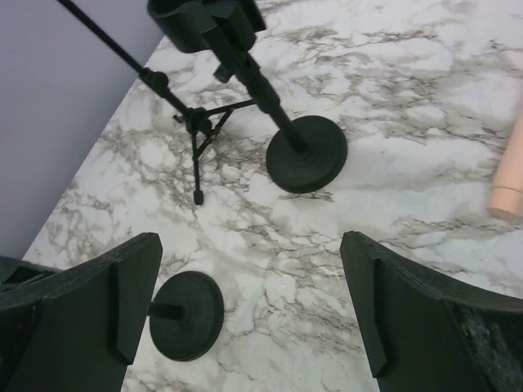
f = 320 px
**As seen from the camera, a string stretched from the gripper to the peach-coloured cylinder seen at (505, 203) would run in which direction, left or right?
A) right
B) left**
A) right

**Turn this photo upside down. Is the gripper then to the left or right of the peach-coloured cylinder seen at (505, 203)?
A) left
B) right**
B) right

